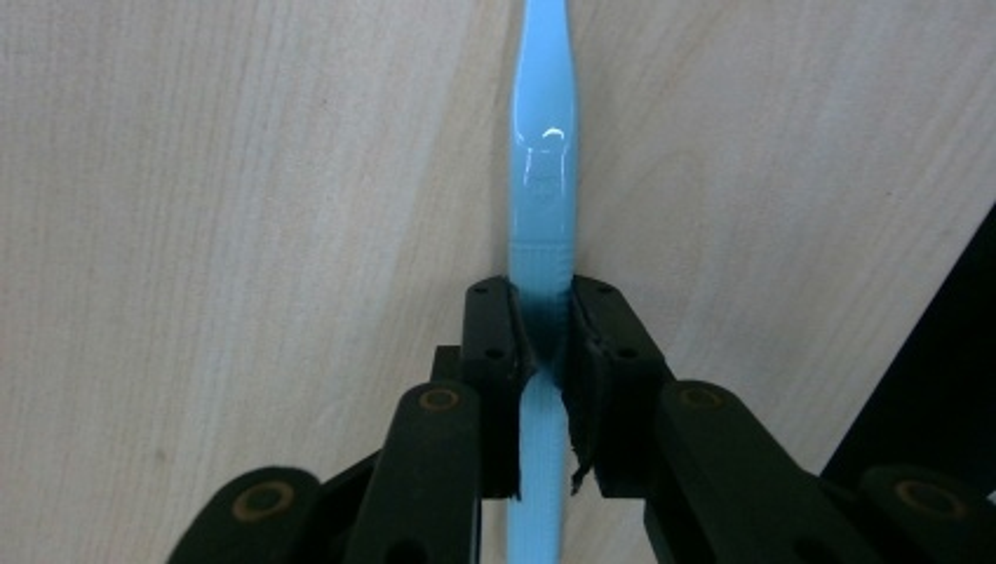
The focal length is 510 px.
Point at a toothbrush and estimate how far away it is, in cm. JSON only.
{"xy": [543, 106], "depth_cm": 7.8}
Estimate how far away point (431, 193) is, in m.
0.103
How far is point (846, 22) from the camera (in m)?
0.094
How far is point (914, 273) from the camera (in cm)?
10.8
